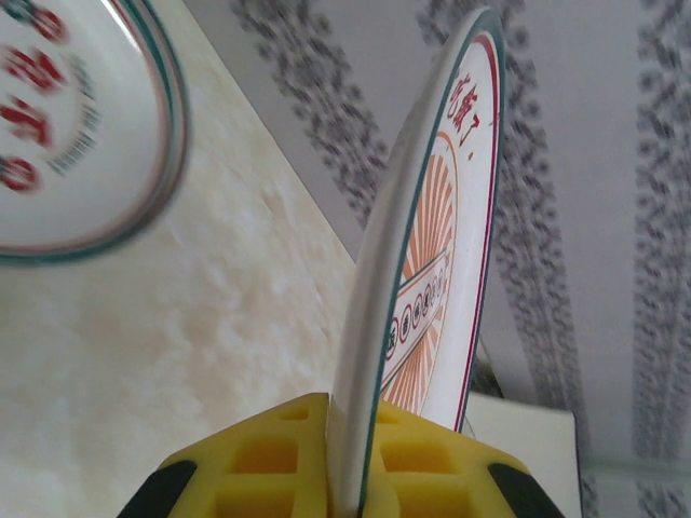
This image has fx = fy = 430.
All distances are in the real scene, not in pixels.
I want to know how far the point at [457, 324] is from the point at [600, 179].
Straight line: 25.9 cm.

Between the point at [334, 282] and the point at [586, 277], what's the distance?
Estimated: 28.3 cm.

Find the depth of the point at [457, 324].
Looks like 20.8 cm.

Depth reading at the point at [194, 114]?
That's 33.6 cm.

